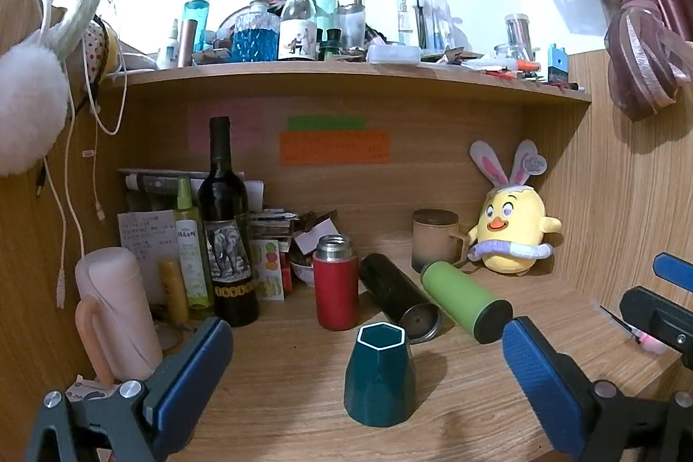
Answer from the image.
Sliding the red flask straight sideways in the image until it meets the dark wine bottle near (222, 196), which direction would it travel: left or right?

left

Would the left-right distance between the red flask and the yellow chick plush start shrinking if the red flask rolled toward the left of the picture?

no

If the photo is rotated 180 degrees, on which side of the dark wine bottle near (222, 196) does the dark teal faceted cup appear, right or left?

left

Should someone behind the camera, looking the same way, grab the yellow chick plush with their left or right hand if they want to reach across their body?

left

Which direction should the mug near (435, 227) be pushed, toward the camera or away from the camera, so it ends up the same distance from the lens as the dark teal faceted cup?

toward the camera

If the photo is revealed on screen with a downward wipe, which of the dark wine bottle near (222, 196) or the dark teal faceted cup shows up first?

the dark wine bottle

